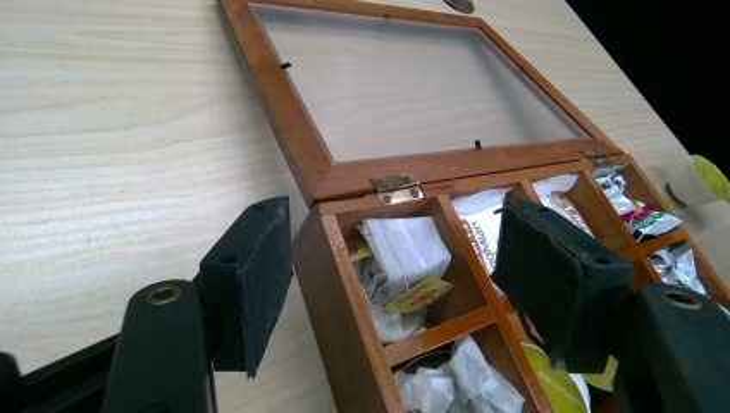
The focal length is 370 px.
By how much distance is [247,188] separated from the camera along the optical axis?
204mm

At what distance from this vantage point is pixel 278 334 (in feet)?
0.571

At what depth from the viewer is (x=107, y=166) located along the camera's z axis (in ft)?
0.590

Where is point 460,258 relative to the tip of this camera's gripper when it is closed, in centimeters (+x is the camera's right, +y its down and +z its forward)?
(3.4, 1.8, 6.0)

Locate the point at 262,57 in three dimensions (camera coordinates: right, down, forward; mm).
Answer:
(-57, -84, 210)

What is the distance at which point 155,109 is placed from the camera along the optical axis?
0.669 ft

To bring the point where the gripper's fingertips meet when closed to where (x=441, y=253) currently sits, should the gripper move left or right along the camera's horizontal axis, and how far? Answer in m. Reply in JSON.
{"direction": "right", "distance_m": 0.026}

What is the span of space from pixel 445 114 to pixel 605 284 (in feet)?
0.780

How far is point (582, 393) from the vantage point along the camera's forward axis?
0.524 ft

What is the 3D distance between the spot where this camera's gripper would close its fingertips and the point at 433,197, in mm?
73

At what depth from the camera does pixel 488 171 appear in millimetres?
208

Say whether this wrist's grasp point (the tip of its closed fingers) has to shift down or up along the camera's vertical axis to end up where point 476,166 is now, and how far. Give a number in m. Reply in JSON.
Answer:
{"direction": "up", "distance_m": 0.029}

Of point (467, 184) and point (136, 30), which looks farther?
point (136, 30)

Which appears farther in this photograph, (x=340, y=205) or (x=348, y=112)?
(x=348, y=112)

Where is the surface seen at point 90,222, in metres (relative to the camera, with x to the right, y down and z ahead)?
(-0.122, 0.008, 0.165)

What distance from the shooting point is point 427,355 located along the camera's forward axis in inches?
6.67

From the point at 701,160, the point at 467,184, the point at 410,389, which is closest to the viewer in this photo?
the point at 410,389

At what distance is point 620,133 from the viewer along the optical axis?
41.2cm

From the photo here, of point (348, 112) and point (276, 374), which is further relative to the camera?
point (348, 112)

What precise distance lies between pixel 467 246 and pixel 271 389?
0.356ft

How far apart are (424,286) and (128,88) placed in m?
0.189

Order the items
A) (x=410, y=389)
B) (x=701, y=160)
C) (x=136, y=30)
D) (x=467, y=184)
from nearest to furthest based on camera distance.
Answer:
1. (x=410, y=389)
2. (x=467, y=184)
3. (x=136, y=30)
4. (x=701, y=160)

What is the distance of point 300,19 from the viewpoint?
274 mm

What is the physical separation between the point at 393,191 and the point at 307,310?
7.2 centimetres

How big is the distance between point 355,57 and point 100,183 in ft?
0.619

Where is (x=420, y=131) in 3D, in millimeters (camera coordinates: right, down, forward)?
(42, -53, 269)

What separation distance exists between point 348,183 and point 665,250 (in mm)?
222
